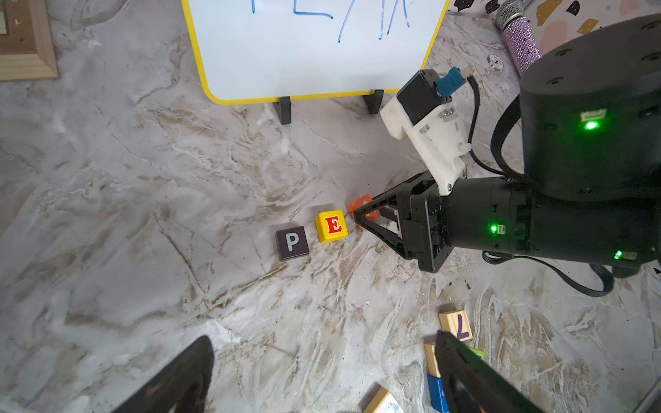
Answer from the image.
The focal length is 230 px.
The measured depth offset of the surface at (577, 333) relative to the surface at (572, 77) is 0.230 metres.
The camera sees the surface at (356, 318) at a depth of 0.253 metres.
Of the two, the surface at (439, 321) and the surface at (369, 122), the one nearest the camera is the surface at (439, 321).
